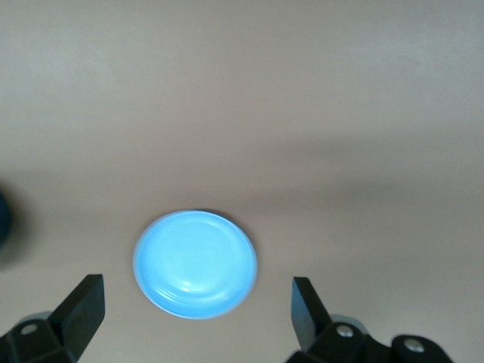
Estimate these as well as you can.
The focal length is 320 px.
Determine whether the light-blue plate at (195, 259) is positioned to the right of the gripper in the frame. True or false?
false
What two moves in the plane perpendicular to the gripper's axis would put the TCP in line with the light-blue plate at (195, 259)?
31 millimetres to the left, 143 millimetres down
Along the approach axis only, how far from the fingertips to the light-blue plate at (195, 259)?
around 367 millimetres
